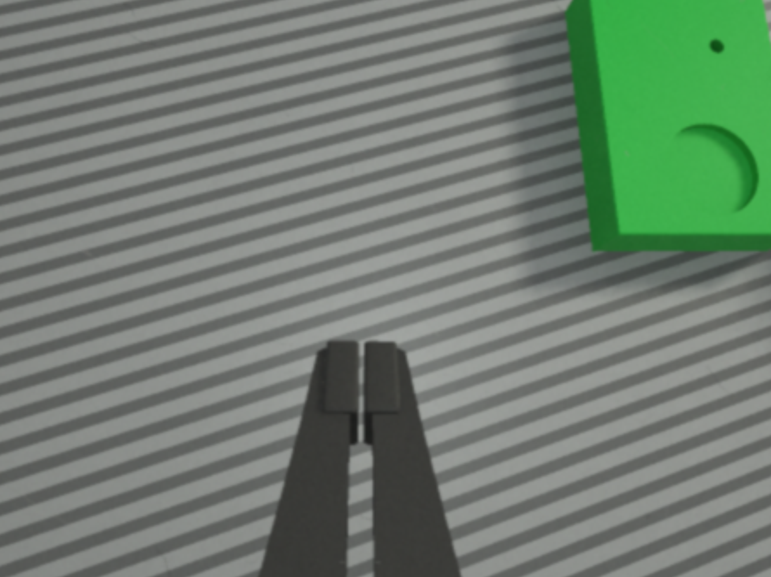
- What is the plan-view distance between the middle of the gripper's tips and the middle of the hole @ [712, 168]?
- approximately 139 mm
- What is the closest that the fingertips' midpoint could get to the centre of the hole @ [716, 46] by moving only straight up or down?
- approximately 172 mm
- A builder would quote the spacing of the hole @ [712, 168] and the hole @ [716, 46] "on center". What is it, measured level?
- approximately 47 mm
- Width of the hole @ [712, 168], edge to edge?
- approximately 33 mm
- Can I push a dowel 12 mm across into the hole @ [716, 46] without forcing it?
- no
